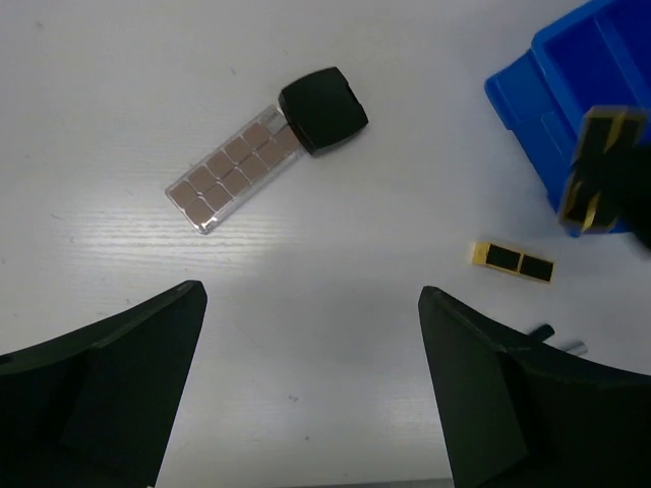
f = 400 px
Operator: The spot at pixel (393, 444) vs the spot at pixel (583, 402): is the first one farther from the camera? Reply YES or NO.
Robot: YES
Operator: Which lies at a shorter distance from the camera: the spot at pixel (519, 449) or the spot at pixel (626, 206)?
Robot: The spot at pixel (519, 449) is the nearer one.
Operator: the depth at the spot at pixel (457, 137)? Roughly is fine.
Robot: About 40 cm.
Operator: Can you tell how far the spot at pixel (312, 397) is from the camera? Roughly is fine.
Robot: Depth: 37 cm.
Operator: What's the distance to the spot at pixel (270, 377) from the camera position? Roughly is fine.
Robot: The camera is 37 cm from the spot at pixel (270, 377).
